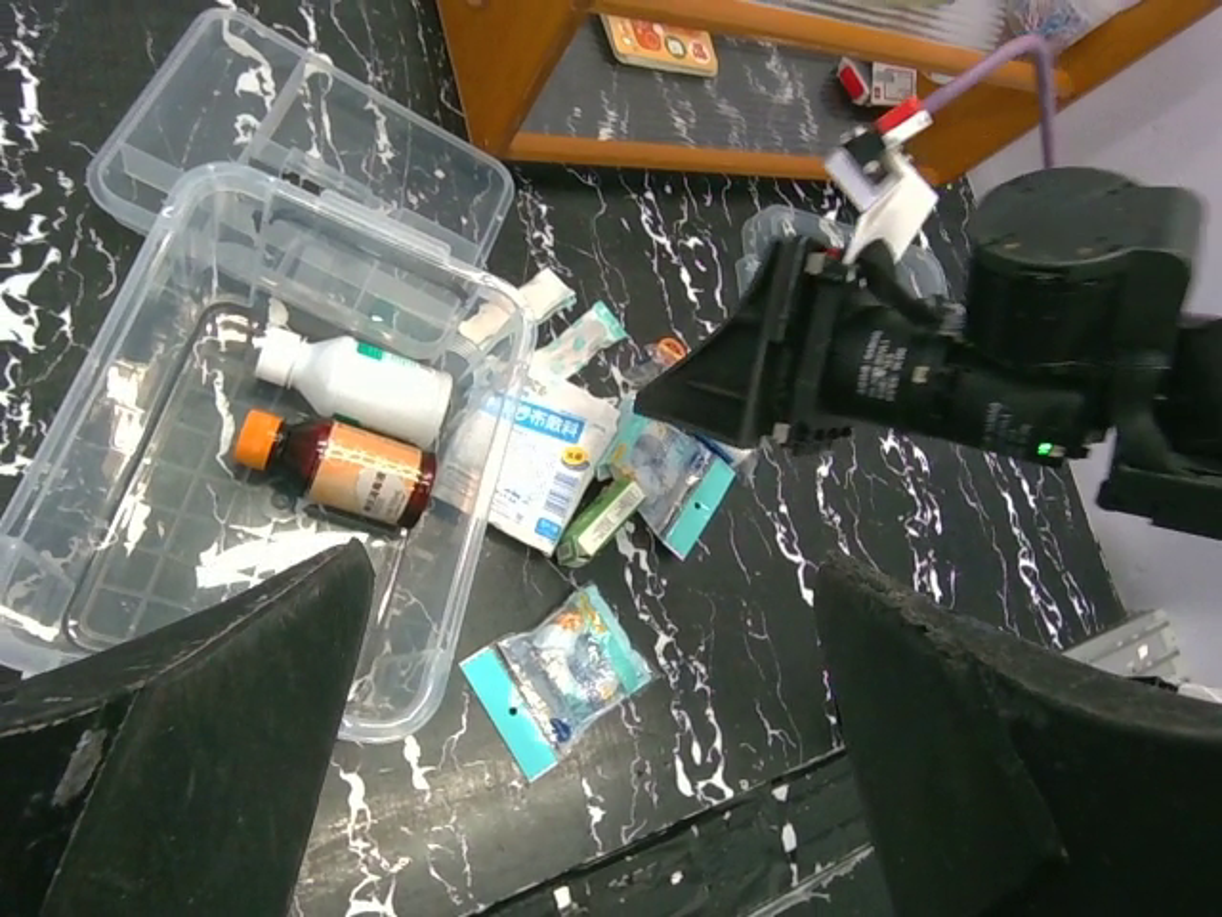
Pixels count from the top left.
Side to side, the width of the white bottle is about 41 mm.
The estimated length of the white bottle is 100 mm.
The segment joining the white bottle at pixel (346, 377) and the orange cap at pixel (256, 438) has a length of 55 mm.
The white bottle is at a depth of 394 mm.
